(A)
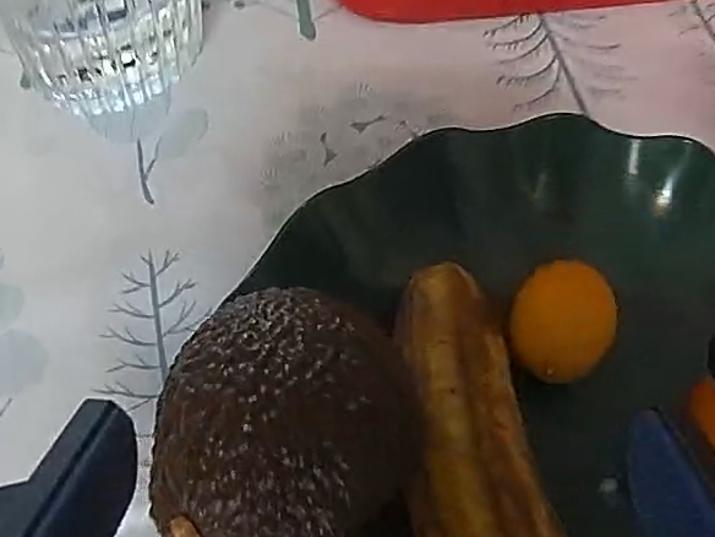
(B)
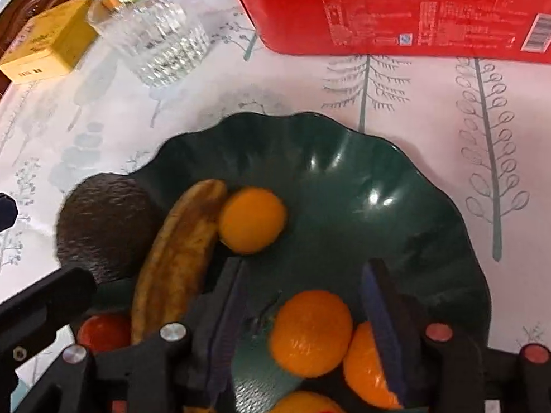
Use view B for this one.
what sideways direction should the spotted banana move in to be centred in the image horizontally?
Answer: right
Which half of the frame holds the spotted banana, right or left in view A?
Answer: right
